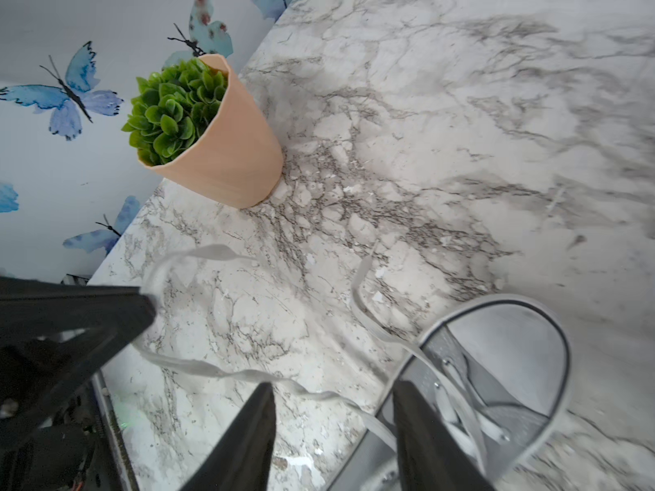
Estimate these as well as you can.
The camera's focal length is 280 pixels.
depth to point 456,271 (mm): 244
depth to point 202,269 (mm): 379
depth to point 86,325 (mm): 115
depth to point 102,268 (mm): 486
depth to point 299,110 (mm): 400
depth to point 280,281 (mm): 318
